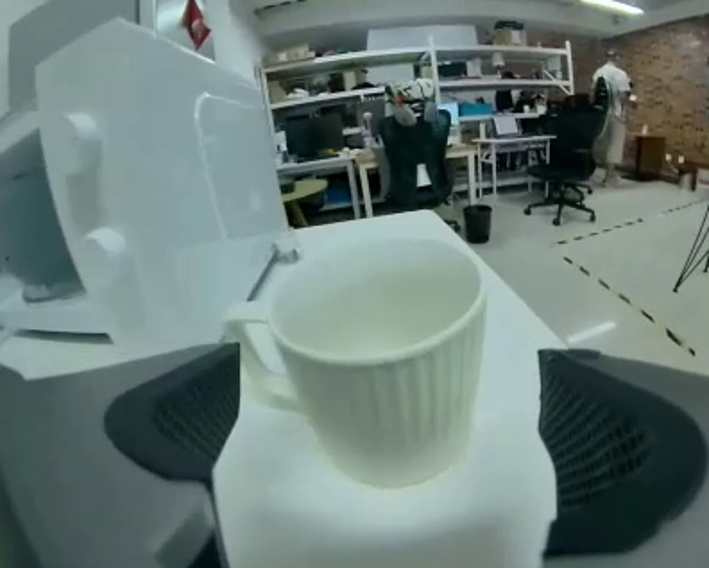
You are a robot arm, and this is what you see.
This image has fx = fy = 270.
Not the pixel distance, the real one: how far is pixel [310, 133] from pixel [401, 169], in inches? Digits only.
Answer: 54.0
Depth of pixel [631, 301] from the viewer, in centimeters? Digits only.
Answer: 113.4
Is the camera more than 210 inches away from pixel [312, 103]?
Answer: No
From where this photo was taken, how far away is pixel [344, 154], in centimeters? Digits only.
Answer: 253.2
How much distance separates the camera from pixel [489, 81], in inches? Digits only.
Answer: 92.3
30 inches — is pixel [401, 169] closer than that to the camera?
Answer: No
